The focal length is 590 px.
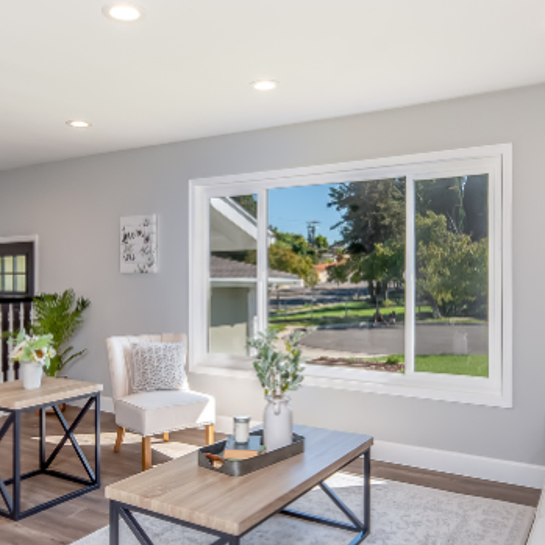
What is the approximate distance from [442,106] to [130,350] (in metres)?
2.77

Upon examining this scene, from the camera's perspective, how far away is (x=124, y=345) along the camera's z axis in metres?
4.38

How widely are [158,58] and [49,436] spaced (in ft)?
10.3

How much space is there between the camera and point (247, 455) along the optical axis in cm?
255

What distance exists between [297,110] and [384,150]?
0.66 meters

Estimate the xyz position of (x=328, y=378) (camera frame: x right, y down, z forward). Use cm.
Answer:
(42, 80, 438)

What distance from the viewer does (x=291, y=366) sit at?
273cm

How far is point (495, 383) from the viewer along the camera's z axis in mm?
3802

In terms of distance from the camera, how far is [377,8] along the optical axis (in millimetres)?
2569

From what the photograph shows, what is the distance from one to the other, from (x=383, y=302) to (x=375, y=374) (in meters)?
0.53

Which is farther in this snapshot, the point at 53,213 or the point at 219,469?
the point at 53,213

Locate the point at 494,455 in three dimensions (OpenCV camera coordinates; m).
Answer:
(1.40, 1.16, 3.72)

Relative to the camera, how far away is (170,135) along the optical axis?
4.83 meters

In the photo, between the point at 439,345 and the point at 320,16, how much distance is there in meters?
2.32

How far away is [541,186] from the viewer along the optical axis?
3.59 metres

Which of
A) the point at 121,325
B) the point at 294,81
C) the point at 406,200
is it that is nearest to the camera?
the point at 294,81

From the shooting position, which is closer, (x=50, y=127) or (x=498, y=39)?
(x=498, y=39)

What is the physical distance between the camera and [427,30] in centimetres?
280

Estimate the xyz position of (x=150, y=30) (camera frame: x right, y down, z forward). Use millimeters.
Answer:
(-560, -1102, 2749)

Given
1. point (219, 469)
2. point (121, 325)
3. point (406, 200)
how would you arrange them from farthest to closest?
1. point (121, 325)
2. point (406, 200)
3. point (219, 469)

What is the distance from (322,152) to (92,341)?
2.86 m

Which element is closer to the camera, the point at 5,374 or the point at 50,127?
the point at 50,127

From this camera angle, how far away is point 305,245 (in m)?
4.62
